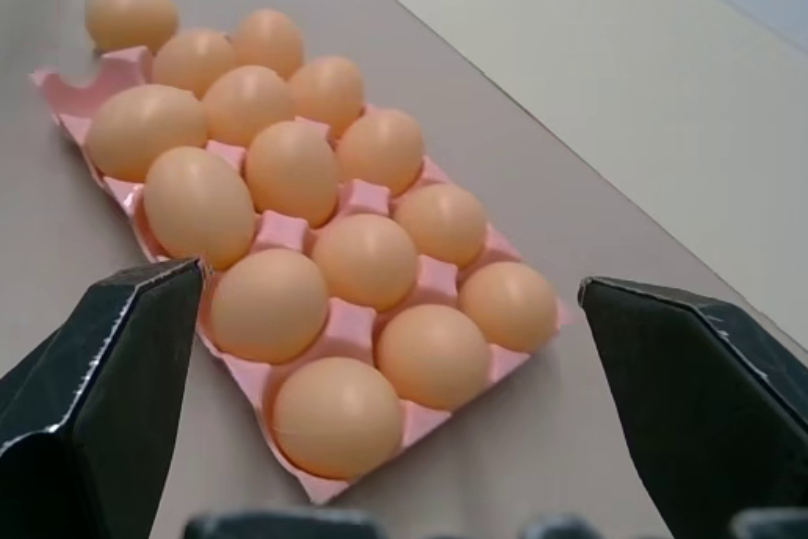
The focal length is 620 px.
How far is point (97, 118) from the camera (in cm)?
25.6
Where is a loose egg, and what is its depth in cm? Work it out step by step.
Pixel: (132, 14)
Endpoints: (85, 17), (179, 17)
Span in the image = 179 - 85 = 94 px
Real span ≈ 4.8 cm
Depth = focal length * real span / span in the image = 620 * 4.8 / 94 = 31.7 cm
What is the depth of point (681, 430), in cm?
7.5
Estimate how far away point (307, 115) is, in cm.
29.7
